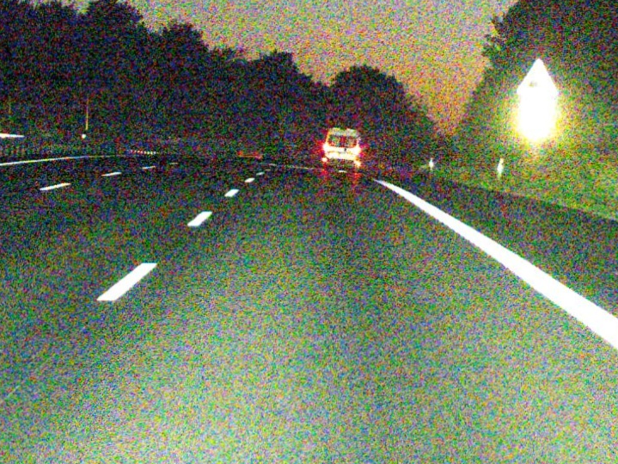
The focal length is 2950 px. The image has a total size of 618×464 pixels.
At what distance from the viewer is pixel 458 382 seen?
17052mm

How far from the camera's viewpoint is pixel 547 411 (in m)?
15.4

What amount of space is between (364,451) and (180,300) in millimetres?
10773

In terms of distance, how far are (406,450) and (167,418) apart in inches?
67.4

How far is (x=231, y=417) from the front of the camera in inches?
585

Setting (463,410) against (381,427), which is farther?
(463,410)

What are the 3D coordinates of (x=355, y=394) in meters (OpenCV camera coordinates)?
(0.26, 0.90, 16.39)

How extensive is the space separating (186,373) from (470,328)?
438 centimetres

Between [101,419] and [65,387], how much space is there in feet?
5.24

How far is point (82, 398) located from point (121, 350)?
2601 mm

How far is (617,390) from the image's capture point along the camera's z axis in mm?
16799

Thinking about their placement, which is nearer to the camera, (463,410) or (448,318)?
(463,410)

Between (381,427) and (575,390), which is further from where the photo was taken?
(575,390)

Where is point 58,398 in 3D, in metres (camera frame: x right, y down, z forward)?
(-1.35, 0.88, 15.87)

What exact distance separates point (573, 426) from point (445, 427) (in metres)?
0.64

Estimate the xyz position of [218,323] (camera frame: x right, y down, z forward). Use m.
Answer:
(-0.66, 0.66, 21.55)

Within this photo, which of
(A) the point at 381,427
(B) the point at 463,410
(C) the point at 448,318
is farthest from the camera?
(C) the point at 448,318

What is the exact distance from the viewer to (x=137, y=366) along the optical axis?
17915 mm

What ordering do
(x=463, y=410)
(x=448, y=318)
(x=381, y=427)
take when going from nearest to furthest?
(x=381, y=427) → (x=463, y=410) → (x=448, y=318)

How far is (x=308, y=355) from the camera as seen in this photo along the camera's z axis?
18.9 meters

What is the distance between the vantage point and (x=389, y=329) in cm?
2116

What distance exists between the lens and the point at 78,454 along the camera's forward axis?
13.2 m

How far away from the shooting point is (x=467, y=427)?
47.8 feet
